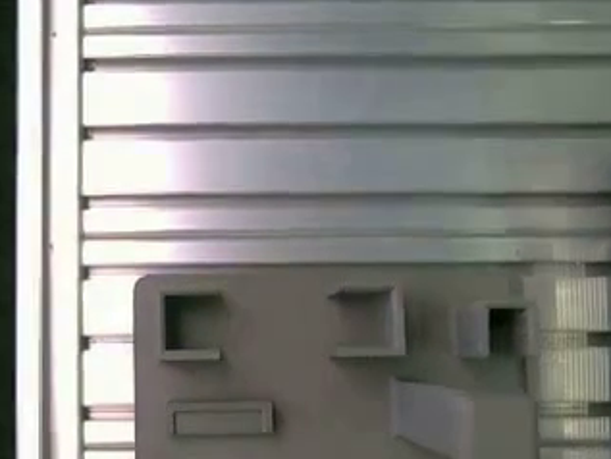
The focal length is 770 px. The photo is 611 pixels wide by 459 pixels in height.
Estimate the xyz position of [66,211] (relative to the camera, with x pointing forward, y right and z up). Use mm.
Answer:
(422, -134, 11)

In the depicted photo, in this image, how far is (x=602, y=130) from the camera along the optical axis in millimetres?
469

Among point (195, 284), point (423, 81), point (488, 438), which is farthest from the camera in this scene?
point (423, 81)

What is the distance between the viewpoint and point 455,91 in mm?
461

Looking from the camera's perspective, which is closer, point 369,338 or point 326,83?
point 369,338

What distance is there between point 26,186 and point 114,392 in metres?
0.127

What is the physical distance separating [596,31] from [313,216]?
0.194 meters

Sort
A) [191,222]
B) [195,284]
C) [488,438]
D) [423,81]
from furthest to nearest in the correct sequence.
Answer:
[423,81], [191,222], [195,284], [488,438]

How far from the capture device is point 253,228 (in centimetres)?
43.5

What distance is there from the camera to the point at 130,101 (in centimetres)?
43.7

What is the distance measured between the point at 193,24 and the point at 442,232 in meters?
0.184

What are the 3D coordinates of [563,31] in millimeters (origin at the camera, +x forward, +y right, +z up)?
(474, 145, 111)

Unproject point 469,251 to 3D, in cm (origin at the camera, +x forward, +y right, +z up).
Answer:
(44.8, 9.1, -1.3)

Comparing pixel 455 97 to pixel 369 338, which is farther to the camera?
pixel 455 97

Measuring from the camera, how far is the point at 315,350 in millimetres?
421

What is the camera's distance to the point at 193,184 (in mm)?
434

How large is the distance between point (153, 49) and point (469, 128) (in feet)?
0.609

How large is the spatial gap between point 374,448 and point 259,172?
6.55 inches

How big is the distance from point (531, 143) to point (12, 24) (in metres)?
1.039

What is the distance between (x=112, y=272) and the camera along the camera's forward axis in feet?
1.392

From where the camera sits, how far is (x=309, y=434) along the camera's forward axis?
16.30 inches

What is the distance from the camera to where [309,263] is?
436 mm

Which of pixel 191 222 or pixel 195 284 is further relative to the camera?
pixel 191 222
